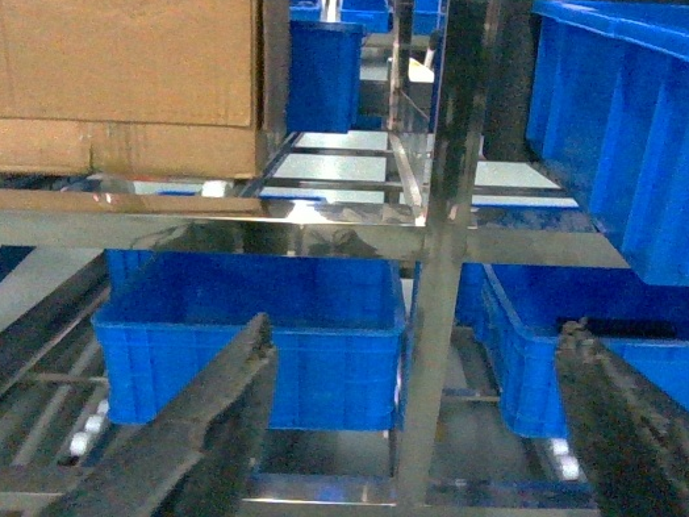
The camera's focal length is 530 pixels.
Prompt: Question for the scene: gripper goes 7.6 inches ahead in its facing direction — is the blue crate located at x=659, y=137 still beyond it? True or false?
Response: True.

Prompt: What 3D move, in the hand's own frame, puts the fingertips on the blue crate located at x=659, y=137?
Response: The TCP reaches the blue crate located at x=659, y=137 after a tool-frame translation of 19.0 centimeters to the right, 6.6 centimeters down and 26.4 centimeters forward.

